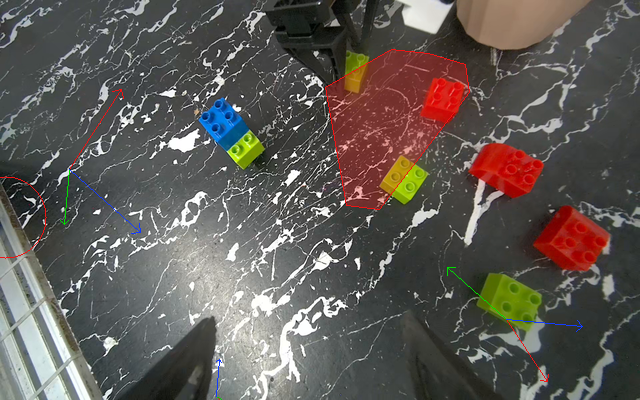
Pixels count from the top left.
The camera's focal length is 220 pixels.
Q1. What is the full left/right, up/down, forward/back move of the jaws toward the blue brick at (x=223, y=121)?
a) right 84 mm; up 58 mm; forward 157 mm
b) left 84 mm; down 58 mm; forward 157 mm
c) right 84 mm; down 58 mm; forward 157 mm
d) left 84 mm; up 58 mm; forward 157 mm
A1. d

